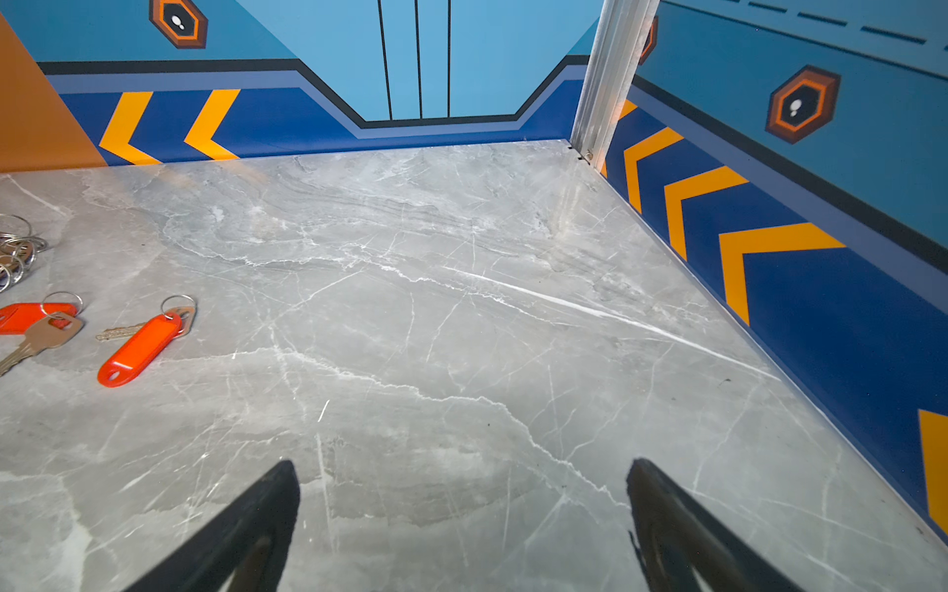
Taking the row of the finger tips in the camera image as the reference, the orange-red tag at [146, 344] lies above it.
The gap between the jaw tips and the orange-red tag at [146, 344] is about 0.22 m.
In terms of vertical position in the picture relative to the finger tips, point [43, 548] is further down.
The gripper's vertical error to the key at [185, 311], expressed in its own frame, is 0.03 m down.
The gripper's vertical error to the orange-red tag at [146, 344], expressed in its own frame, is 0.03 m down.
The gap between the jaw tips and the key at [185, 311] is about 0.23 m.
